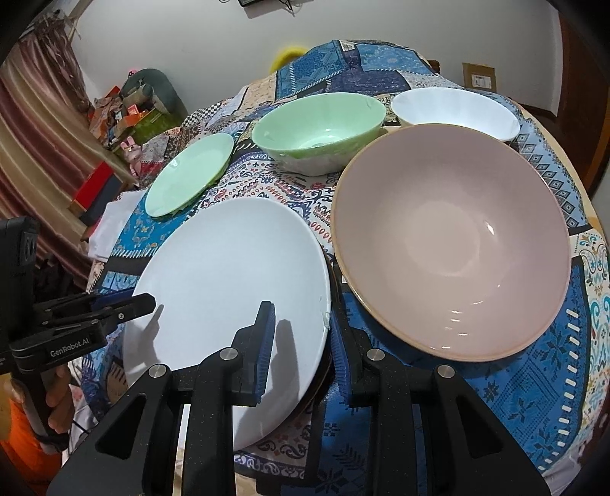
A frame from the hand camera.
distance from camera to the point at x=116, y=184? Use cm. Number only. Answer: 88.8
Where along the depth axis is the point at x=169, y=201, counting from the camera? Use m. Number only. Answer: 0.322
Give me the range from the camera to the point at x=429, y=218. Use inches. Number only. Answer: 6.1
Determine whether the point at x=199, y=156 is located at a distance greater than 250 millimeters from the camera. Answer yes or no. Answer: yes
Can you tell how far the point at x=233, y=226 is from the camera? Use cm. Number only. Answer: 18.4
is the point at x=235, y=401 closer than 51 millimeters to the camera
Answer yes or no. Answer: no
